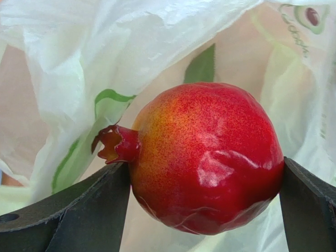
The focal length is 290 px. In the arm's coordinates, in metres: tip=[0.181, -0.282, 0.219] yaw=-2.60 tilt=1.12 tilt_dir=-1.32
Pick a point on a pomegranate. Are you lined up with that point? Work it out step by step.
Pomegranate: pixel (206, 156)
Where the gripper would land if lowered vertically: (205, 166)
Offset right in the picture ~ -0.021 m
Offset up in the picture ~ 0.001 m
Picture right, in the arm's axes = (cos(yaw), sin(yaw)) = (cos(-2.60), sin(-2.60)) = (-0.857, -0.516)
Picture up, in the arm's axes = (-sin(yaw), cos(yaw)) = (0.516, -0.857)
Move = offset right * picture right + offset up * picture up = -0.021 * (-0.857, -0.516) + 0.001 * (0.516, -0.857) = (0.019, 0.010) m
New position = tip + move = (0.181, -0.282) + (0.019, 0.010) = (0.200, -0.272) m
Length of the move = sqrt(0.019**2 + 0.010**2) = 0.021 m
Lined up (within 0.02 m)? 0.021 >= 0.02, so no
